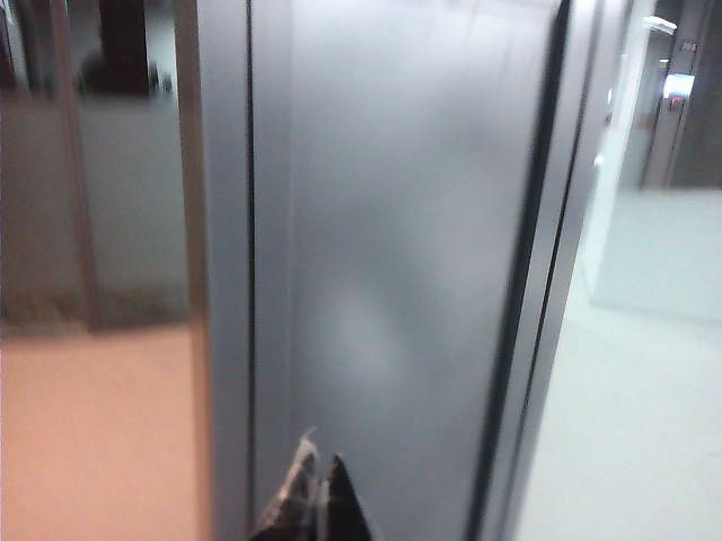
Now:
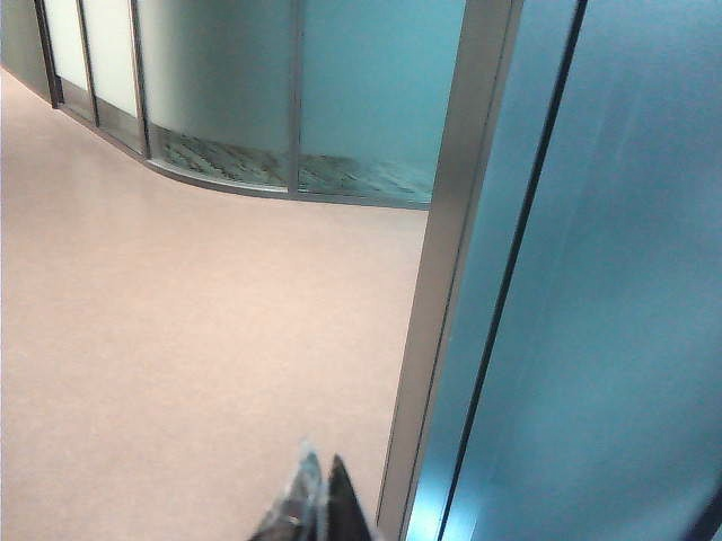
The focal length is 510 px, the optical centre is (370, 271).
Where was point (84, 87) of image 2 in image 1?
out of view
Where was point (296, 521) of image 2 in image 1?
on the gripper
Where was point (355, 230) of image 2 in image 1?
[171, 361]
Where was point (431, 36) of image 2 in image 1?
hidden
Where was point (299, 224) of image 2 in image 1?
[107, 369]
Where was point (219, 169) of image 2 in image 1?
[5, 318]
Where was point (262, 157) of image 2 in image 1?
[54, 299]
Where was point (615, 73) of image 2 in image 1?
[285, 464]
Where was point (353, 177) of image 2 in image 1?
[161, 302]
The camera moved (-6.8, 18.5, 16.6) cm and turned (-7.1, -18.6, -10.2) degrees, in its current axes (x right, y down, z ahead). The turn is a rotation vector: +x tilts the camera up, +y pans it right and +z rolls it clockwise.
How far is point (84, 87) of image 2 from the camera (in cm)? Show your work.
In image 1: out of view, so can't triangulate
Estimated depth ~ 277.8 cm
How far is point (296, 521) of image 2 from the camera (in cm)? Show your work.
In image 1: it moves with the camera, so can't triangulate
Estimated depth ~ 8.1 cm
